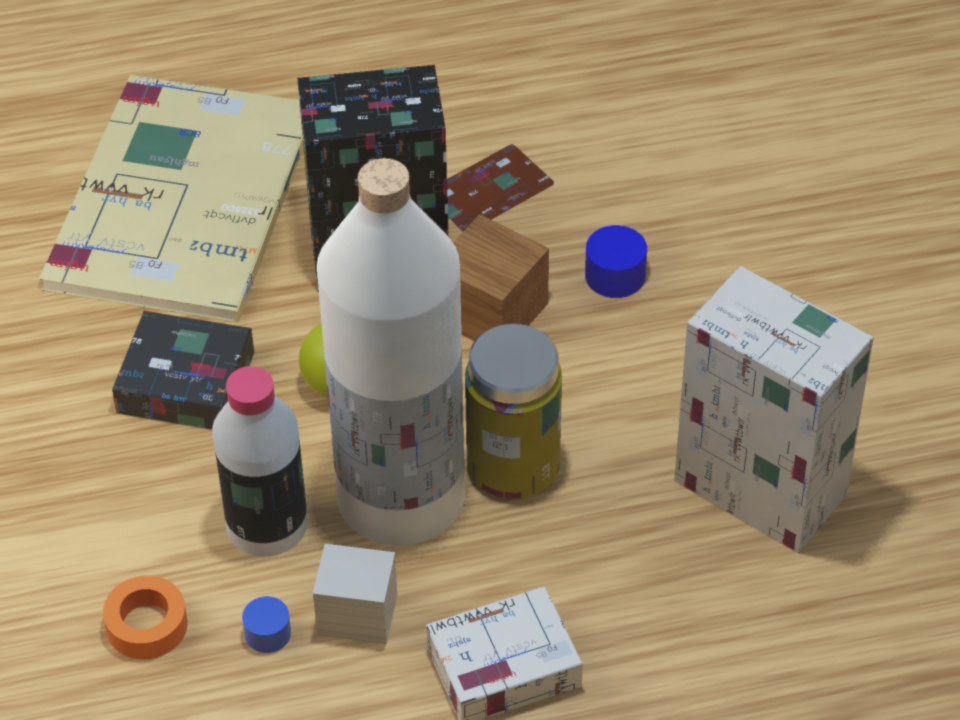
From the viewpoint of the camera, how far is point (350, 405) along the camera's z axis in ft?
5.263

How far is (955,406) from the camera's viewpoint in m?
1.778

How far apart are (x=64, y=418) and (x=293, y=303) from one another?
189 mm

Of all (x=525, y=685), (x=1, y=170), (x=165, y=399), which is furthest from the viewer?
(x=1, y=170)

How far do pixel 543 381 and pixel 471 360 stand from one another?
1.97 inches

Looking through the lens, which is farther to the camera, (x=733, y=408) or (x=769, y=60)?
(x=769, y=60)

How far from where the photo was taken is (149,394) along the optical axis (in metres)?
1.755

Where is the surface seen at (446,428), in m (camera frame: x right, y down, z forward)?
(-0.022, 0.044, 1.632)

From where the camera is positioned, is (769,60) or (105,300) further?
(769,60)

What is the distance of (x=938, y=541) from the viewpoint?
5.588ft

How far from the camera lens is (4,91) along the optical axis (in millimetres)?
1992

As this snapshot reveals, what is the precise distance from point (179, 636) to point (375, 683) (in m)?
0.133

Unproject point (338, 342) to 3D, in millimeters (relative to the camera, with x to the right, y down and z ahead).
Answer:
(-88, -11, 1564)

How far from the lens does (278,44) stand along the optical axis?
2023 mm

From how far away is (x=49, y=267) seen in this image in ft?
6.079

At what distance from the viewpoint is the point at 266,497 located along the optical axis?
1651mm

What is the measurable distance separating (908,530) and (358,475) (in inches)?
14.77
